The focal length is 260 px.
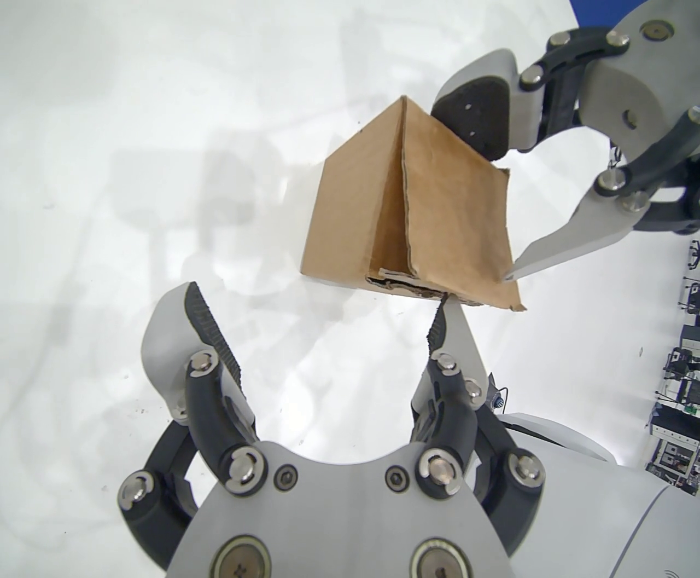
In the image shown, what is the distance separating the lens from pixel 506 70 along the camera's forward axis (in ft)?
0.341

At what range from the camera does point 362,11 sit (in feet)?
0.563

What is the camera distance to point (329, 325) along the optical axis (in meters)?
0.195

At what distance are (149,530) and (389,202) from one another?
12.0cm

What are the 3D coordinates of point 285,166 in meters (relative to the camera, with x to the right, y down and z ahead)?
(-0.034, -0.082, 0.165)

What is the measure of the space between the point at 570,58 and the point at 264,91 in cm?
15.3

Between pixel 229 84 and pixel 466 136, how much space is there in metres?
0.134

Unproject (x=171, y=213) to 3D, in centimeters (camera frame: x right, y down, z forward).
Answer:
(-9.2, -4.5, 14.0)

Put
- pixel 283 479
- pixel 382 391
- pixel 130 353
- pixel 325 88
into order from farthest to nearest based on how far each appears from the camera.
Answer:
pixel 382 391
pixel 325 88
pixel 130 353
pixel 283 479

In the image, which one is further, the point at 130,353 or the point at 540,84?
the point at 130,353

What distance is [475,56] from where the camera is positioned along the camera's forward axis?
226mm

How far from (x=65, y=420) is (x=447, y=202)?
222 mm

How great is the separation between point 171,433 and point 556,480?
0.414 meters

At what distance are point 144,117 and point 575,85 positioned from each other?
205 millimetres

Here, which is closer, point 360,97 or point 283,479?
point 283,479

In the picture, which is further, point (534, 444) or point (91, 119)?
point (534, 444)

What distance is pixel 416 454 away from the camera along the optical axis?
0.061m

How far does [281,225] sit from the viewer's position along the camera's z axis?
169 millimetres

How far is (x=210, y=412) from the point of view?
69 mm

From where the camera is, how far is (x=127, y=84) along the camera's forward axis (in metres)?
0.122

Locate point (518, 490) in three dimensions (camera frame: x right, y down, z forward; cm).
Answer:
(4.4, 4.8, 6.1)

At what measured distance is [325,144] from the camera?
0.573ft

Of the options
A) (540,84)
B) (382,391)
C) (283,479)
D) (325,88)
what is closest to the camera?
(283,479)
